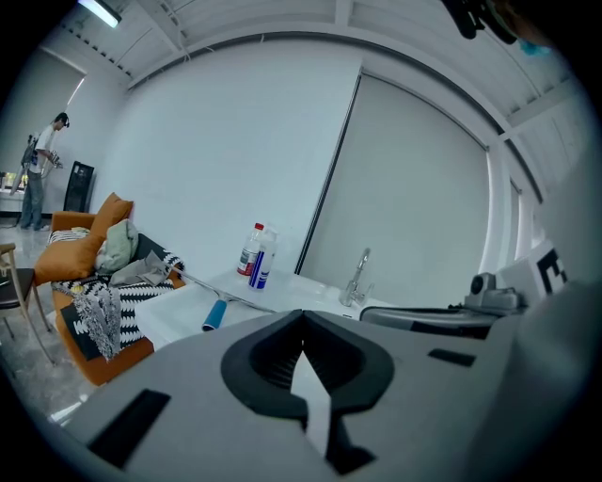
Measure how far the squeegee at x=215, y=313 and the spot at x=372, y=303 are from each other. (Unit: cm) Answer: 64.1 cm
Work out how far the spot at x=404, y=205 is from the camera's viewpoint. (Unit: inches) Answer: 29.4 in
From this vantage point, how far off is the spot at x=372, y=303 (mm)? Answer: 599 mm
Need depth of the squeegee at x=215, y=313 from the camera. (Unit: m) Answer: 0.248 m
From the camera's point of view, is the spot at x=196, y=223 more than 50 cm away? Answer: yep
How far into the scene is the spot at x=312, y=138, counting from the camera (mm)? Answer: 627 mm
